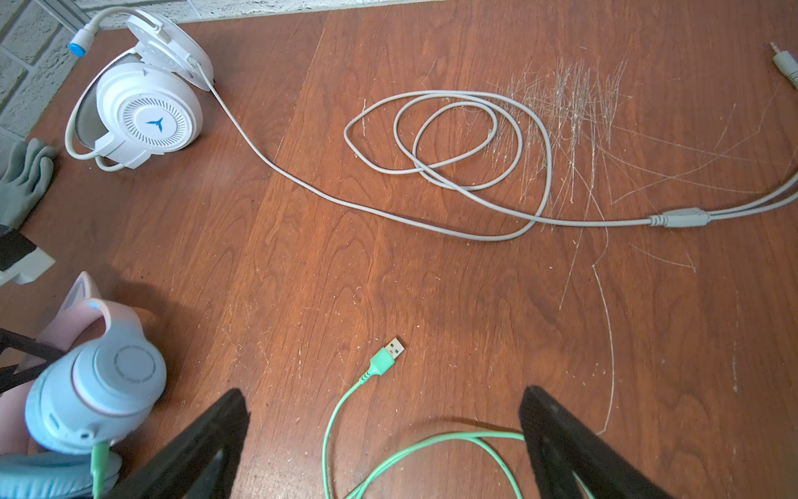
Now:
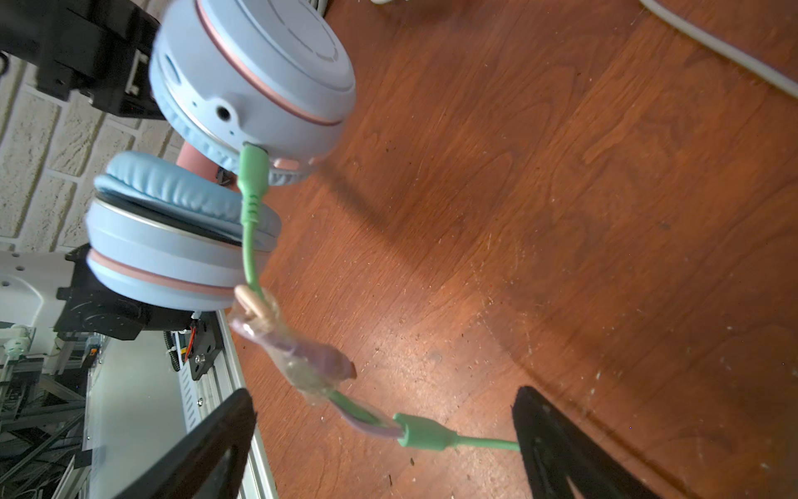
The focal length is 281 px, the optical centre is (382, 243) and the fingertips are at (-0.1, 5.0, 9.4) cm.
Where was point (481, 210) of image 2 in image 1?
[221, 292]
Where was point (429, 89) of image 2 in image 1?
[167, 225]
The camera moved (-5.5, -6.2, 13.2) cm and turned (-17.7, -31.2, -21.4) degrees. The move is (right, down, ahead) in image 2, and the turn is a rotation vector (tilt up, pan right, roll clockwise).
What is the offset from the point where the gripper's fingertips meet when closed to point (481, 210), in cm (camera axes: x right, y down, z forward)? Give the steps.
In image 1: (221, 292)
Lens distortion: small
With the camera's turn undone = (221, 292) rotated by (17.7, 31.2, 21.4) degrees = (395, 176)
Parallax in x = 395 − 481 = -86 px
Pixels from centre = 395 − 382 = 13 px
Depth = (focal length × move right − pixels from centre × move ahead) / parallax = (281 × (-5.5) − 13 × 13.2) / (-86) = (-1545.5 − 171.6) / (-86) = -1717.1 / (-86) = 20.0 cm
Right of the camera ≈ 7.1 cm
Down from the camera ≈ -2.2 cm
From the fingertips = (right, down, depth) − fingertips = (7.1, -2.2, 20.0) − (-0.1, 5.0, 9.4) = (7.2, -7.2, 10.6) cm
Between the fingers? no
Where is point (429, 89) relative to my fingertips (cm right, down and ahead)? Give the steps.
In image 1: (167, 225)
Lens distortion: small
With the camera's turn undone = (167, 225) rotated by (17.7, 31.2, 21.4) degrees = (373, 102)
Parallax in x = 373 − 429 = -56 px
Pixels from centre = 373 − 382 = -9 px
Depth = (focal length × move right − pixels from centre × move ahead) / parallax = (281 × (-5.5) − (-9) × 13.2) / (-56) = (-1545.5 − (-118.8)) / (-56) = -1426.7 / (-56) = 25.5 cm
Right of the camera ≈ 4.2 cm
Down from the camera ≈ -13.1 cm
From the fingertips = (right, down, depth) − fingertips = (4.2, -13.1, 25.5) − (-0.1, 5.0, 9.4) = (4.3, -18.1, 16.1) cm
Between the fingers? no
